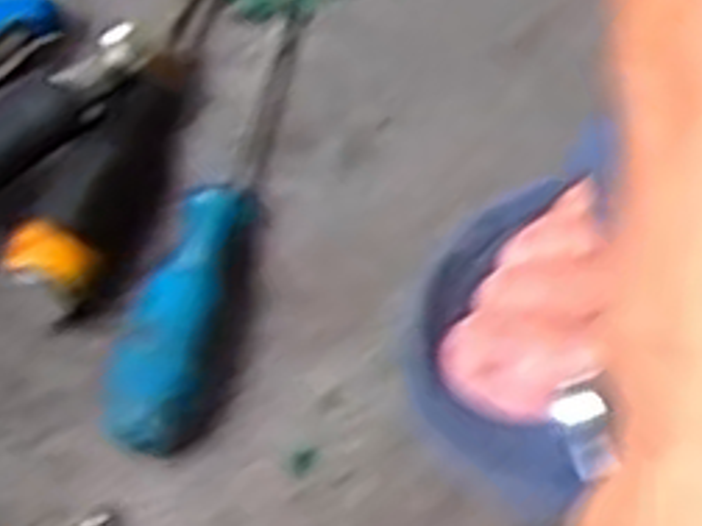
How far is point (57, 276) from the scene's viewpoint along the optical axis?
0.477 meters

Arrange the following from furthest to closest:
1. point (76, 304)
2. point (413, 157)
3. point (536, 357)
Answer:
point (413, 157) → point (76, 304) → point (536, 357)

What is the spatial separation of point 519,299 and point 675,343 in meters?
0.170

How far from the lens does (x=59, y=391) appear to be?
47.9 centimetres

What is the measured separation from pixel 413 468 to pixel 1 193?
0.164 meters

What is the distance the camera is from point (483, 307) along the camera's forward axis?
45.1 cm

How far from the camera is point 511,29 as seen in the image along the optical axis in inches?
22.45

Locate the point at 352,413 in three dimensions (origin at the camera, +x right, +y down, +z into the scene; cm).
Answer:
(0.0, 4.5, 46.8)

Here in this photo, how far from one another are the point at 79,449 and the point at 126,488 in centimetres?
2.1

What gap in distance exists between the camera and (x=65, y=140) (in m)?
0.515

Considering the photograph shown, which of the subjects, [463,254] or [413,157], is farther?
[413,157]

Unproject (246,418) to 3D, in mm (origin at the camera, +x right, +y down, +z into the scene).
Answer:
(-31, 47, 467)

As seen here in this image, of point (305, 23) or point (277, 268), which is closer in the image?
point (277, 268)

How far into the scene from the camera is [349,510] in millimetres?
447

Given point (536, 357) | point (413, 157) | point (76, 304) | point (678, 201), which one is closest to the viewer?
point (678, 201)

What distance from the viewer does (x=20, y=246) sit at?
18.81 inches

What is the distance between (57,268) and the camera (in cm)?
47.7

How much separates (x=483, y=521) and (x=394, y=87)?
0.178 m

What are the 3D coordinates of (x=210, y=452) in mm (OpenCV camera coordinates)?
(-42, 56, 460)

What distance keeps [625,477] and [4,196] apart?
0.272 meters

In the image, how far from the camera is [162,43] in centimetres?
56.0

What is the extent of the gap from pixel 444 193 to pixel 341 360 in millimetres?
75

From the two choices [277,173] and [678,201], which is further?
[277,173]
